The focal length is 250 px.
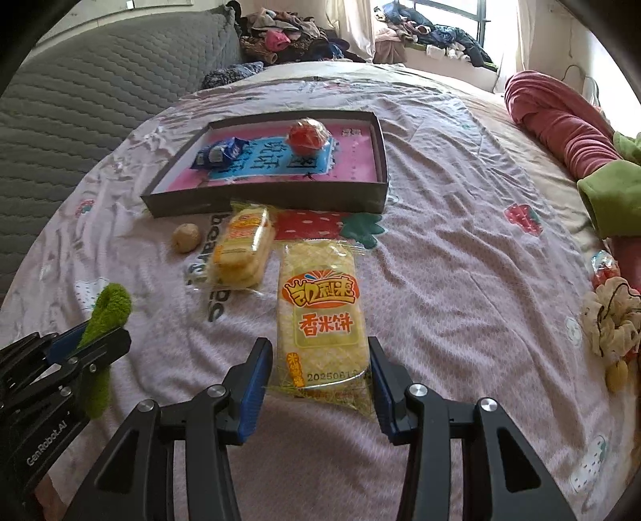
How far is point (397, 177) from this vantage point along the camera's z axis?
0.273 metres

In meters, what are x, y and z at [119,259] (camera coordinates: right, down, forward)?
(-0.237, -0.025, 0.222)

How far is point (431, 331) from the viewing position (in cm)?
15.5

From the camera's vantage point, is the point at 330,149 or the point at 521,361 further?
the point at 330,149

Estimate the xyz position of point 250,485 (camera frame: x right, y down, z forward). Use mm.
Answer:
(-39, 119, 102)

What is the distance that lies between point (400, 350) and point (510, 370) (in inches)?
3.58

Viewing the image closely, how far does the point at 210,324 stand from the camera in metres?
0.167

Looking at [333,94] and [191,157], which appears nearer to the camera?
[191,157]

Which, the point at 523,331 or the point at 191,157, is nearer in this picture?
the point at 523,331

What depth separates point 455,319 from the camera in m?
0.159

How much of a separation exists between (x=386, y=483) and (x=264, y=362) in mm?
104

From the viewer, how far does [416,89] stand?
0.551 meters

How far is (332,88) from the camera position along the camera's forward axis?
52.3 cm

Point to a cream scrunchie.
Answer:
(611, 321)

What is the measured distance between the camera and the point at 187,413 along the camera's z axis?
0.065 meters

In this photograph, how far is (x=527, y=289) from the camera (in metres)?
0.162

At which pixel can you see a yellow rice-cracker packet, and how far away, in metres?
(321,313), 0.108 metres

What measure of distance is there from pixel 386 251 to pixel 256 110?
0.459 metres

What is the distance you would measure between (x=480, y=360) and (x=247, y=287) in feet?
0.589
